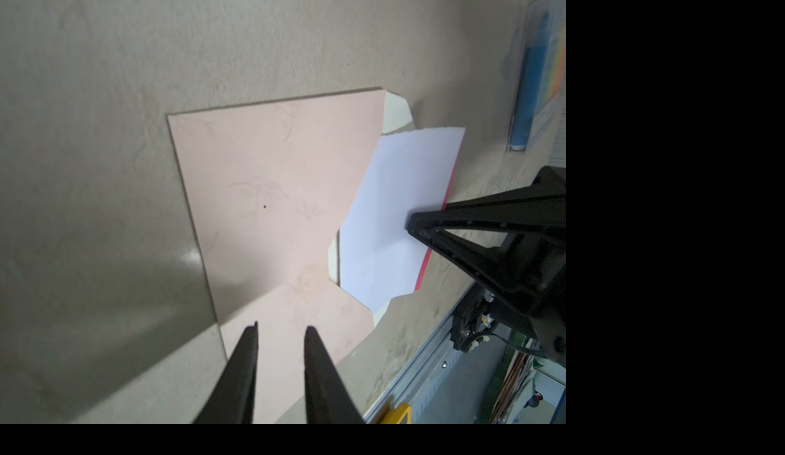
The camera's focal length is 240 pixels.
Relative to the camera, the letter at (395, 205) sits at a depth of 16.1 cm.
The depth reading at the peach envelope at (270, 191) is 10.3 cm.
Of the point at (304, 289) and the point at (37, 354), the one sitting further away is the point at (304, 289).
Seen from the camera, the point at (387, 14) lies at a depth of 11.8 cm.
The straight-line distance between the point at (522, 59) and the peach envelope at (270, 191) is 31.4 cm.
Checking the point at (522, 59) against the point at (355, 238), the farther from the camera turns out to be the point at (522, 59).
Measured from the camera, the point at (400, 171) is 15.3 cm away.
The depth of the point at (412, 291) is 21.5 cm.
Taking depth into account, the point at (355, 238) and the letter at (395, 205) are 3.9 cm apart.
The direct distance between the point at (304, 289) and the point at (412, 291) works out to 13.6 cm.
